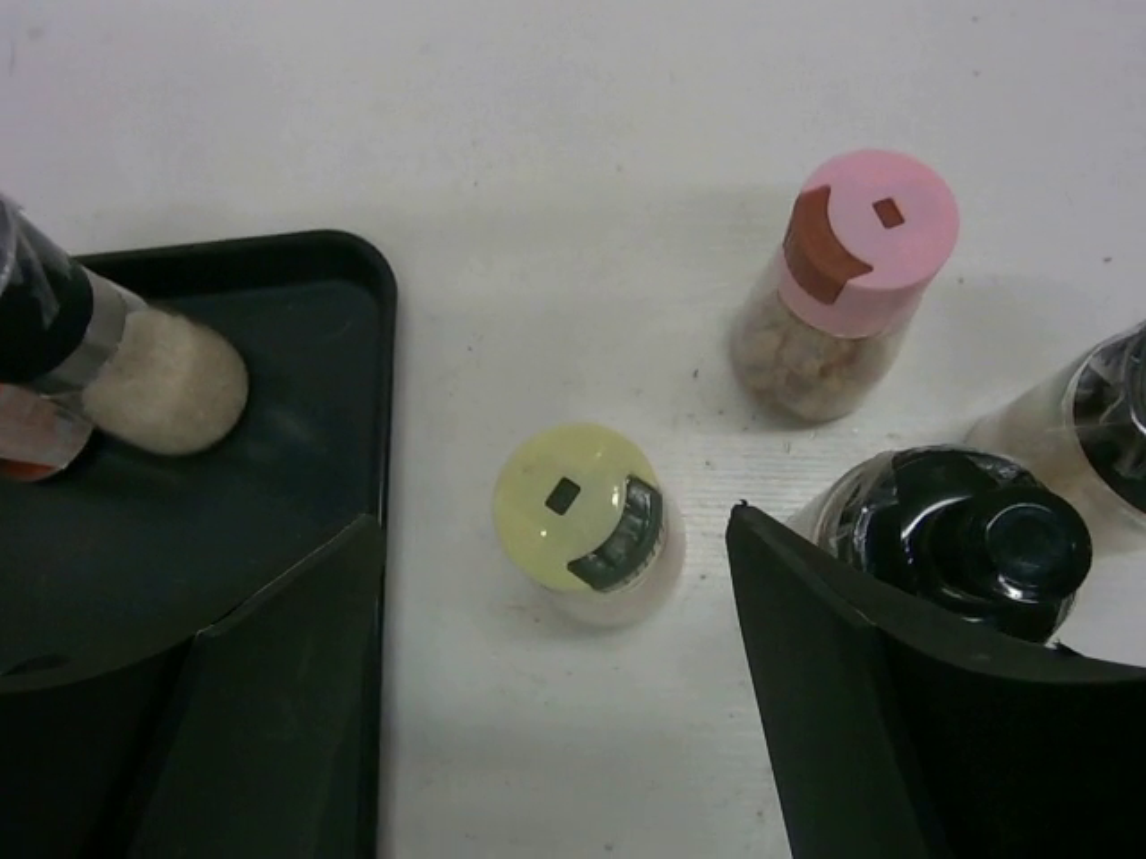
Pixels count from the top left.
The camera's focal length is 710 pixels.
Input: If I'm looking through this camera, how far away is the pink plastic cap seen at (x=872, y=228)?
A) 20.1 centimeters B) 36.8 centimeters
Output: A) 20.1 centimeters
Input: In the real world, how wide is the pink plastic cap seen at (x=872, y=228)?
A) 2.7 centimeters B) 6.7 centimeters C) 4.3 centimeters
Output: C) 4.3 centimeters
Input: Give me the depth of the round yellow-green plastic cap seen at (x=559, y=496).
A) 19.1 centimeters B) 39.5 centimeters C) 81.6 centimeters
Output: A) 19.1 centimeters
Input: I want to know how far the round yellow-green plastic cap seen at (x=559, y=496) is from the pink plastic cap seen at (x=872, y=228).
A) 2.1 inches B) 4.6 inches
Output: B) 4.6 inches
